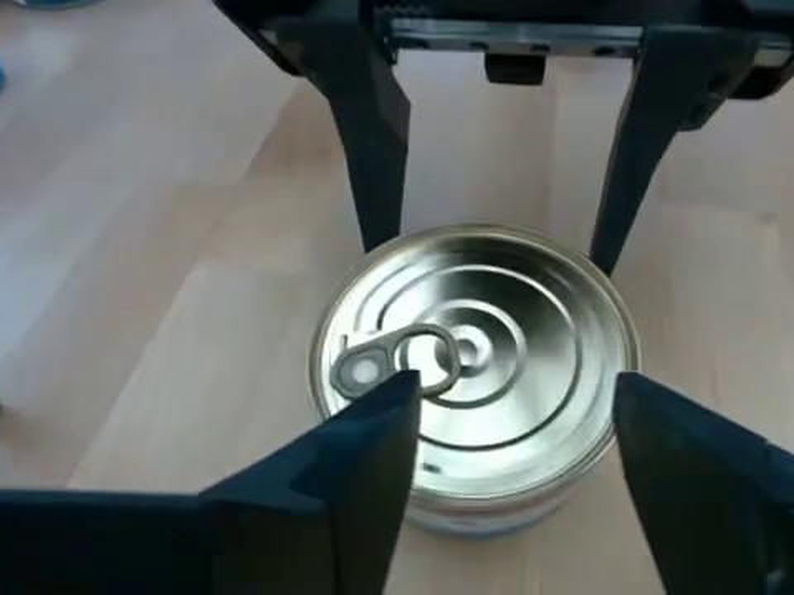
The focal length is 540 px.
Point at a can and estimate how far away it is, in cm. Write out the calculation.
Pixel: (480, 286)
Edges: (380, 248), (578, 480)
Span in pixels = sqrt((578 - 380)^2 + (480 - 248)^2) = 305 px
Actual span ≈ 8.4 cm
Depth = focal length * actual span / span in pixels = 540 * 8.4 / 305 = 14.9 cm
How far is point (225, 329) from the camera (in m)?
0.19
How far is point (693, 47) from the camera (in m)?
0.14
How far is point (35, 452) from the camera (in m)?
0.17
